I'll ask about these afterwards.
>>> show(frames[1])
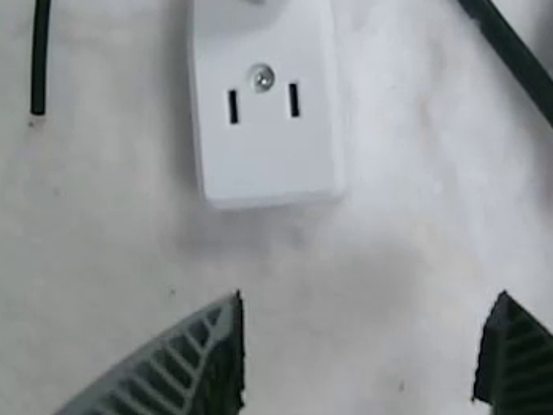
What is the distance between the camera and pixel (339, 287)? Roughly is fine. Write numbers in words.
Six inches

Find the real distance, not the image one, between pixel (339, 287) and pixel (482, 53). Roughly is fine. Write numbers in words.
Two inches

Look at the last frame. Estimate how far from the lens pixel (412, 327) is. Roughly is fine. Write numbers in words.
Six inches

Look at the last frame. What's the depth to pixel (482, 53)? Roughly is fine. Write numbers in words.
Six inches

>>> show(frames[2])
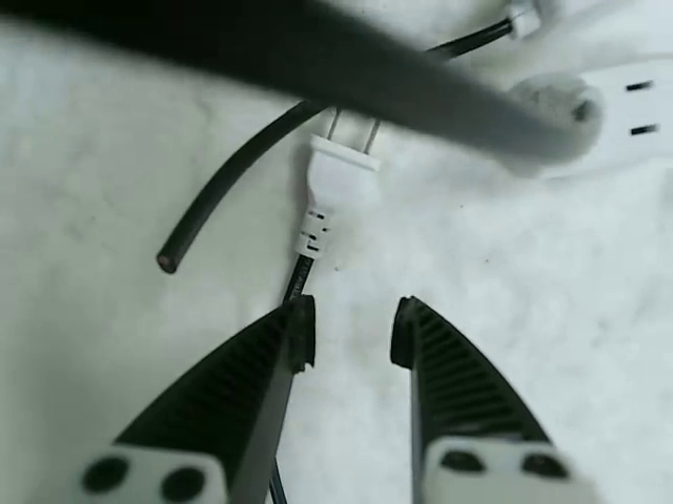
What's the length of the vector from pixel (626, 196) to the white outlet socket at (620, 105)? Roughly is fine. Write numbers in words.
One inch

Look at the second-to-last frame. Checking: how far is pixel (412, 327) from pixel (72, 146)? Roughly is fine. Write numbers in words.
Three inches

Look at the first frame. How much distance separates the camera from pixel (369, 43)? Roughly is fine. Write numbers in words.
Six inches

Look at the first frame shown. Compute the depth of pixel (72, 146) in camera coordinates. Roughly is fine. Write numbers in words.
Seven inches

